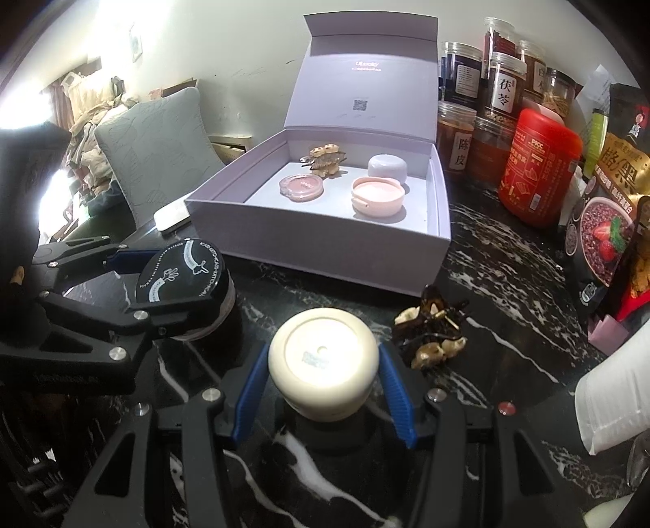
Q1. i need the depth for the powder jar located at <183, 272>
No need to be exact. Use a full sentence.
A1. The z-distance from the camera to the powder jar located at <183, 272> is 14 cm.

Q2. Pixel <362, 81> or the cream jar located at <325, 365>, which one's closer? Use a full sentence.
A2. The nearer to the camera, of the cream jar located at <325, 365> and pixel <362, 81>, is the cream jar located at <325, 365>.

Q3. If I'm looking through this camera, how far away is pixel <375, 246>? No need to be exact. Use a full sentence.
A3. From the viewpoint of this photo, pixel <375, 246> is 17 cm away.

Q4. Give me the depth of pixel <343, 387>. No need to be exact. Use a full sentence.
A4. In camera coordinates, pixel <343, 387> has a depth of 10 cm.

